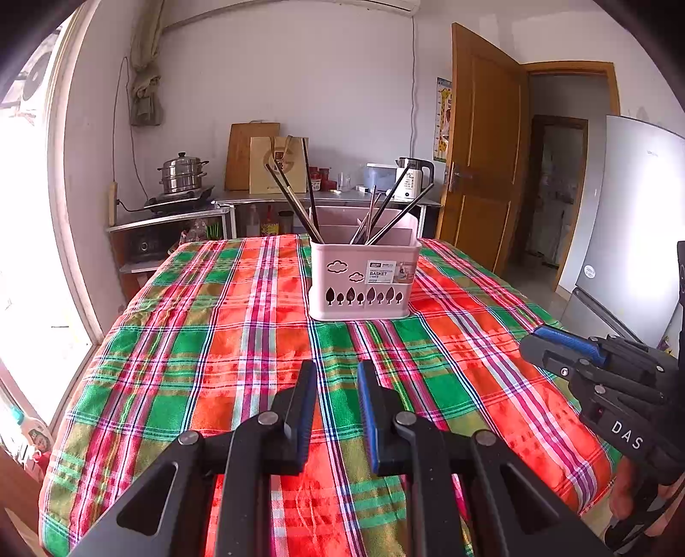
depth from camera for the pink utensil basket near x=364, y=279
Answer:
around 13.7 inches
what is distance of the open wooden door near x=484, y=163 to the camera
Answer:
around 50.8 inches
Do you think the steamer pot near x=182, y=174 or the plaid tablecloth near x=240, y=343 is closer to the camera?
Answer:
the plaid tablecloth
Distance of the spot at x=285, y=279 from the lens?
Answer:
around 17.9 inches
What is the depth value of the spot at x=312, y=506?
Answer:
around 6.0 inches
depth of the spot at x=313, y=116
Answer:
around 53.6 inches
